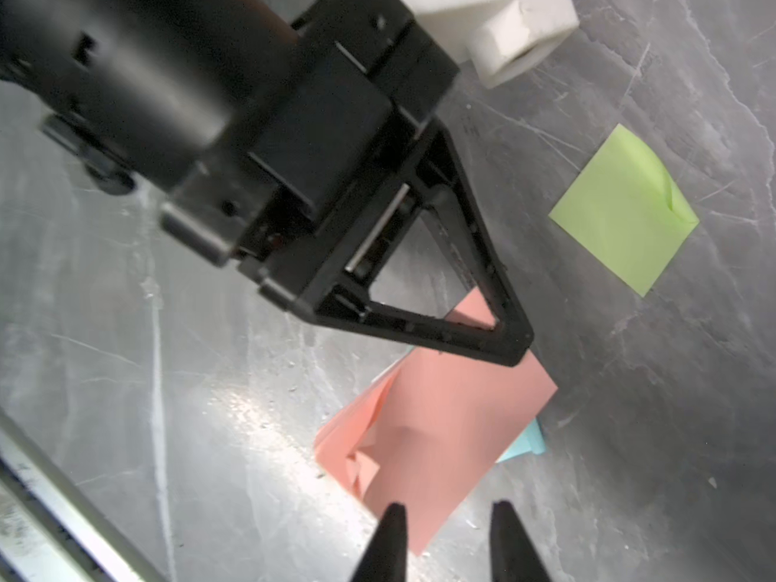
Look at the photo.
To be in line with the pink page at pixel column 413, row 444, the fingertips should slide 0.009 m to the left.
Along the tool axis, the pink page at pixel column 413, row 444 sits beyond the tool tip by 0.036 m.
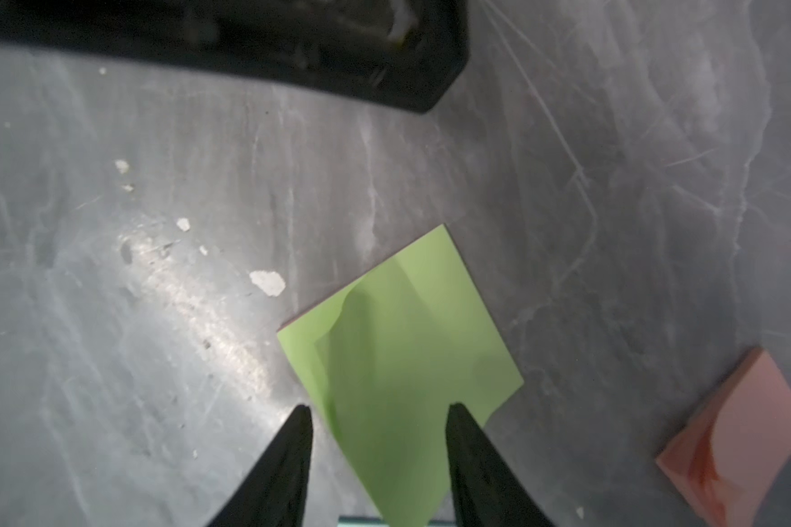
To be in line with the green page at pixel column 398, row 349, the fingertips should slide 0.010 m to the right.
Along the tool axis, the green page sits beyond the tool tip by 0.032 m.
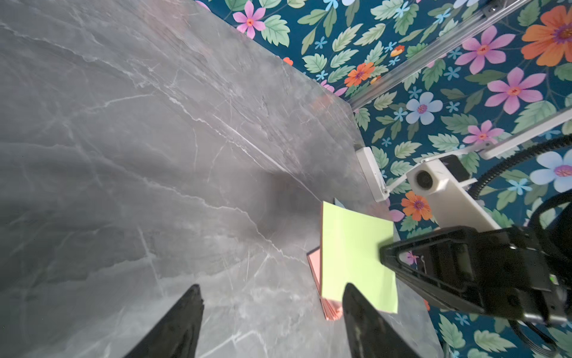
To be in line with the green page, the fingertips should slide 0.069 m to the right.
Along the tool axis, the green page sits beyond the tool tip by 0.075 m.
